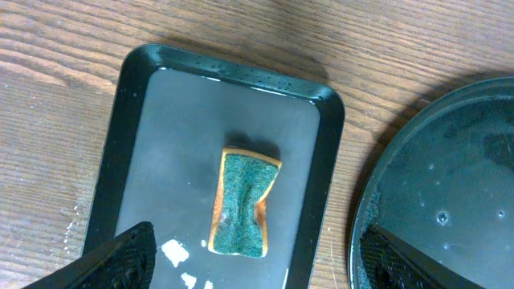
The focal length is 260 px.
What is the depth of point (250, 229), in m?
0.227
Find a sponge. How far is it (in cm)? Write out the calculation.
Location: (249, 168)
Edge pixels: (236, 253), (252, 152)
Apparent size = √((252 - 236)² + (253 - 152)²) = 102 px
Physical size ≈ 9.1 cm
Distance = focal length · physical size / apparent size = 260 · 9.1 / 102 = 23.2 cm
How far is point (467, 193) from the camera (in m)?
0.275
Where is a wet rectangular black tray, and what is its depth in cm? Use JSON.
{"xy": [198, 103], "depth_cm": 24.9}
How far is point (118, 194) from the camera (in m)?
0.236
